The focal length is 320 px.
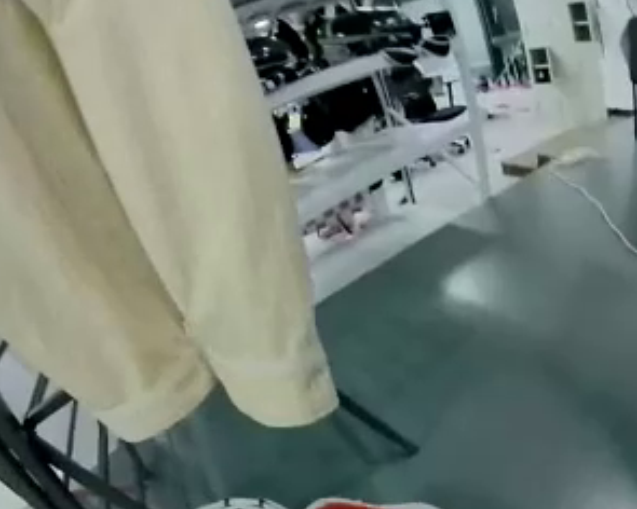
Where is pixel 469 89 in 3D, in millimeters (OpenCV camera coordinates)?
(671, -780, 1456)

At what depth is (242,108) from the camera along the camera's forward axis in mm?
174

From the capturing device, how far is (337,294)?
128.1cm

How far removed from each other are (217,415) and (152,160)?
93.3cm

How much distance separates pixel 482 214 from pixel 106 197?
1.550 meters

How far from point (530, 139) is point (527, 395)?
3.226m

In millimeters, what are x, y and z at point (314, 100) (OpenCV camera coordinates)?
(-17, -816, 1761)

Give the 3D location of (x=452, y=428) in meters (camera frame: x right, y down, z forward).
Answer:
(0.308, 0.368, 0.626)

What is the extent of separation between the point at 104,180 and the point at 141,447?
1.045 m

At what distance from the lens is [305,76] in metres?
1.092

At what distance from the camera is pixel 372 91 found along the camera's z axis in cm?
195.8

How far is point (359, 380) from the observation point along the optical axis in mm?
844

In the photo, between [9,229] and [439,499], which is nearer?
[9,229]

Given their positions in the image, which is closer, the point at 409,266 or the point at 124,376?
the point at 124,376

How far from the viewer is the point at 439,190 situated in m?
2.234

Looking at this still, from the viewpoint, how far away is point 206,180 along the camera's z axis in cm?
18.1

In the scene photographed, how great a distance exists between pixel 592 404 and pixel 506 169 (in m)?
2.397

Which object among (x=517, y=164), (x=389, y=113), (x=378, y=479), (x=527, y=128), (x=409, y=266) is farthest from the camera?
(x=527, y=128)

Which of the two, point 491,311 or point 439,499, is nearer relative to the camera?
point 439,499

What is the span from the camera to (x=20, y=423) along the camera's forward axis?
0.793ft

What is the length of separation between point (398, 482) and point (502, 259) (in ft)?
2.875

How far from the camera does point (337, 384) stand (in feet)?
2.815

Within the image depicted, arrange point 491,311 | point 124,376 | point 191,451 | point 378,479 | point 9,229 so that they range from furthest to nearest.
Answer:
point 491,311, point 191,451, point 378,479, point 124,376, point 9,229
